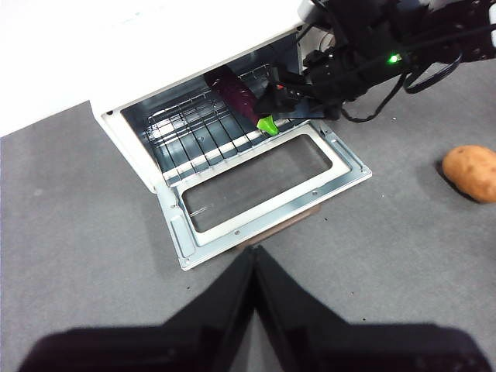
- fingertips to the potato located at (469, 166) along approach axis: 34 centimeters
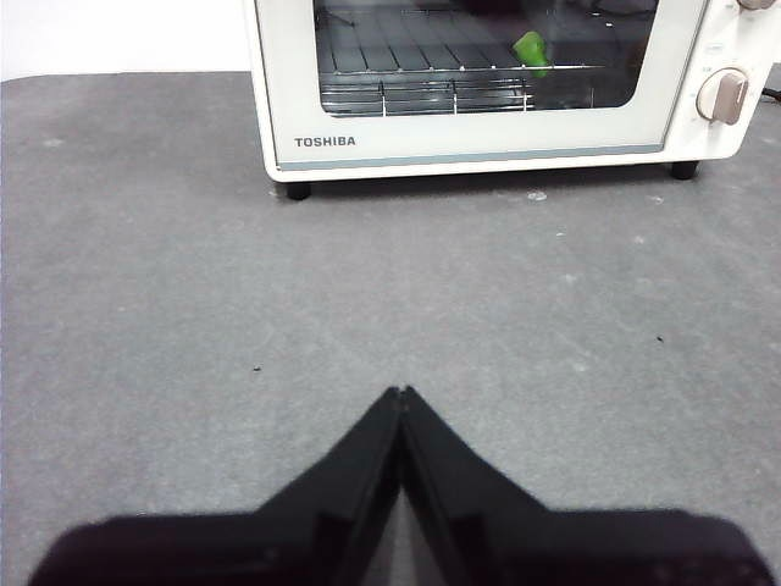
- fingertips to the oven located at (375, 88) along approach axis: 29 centimeters
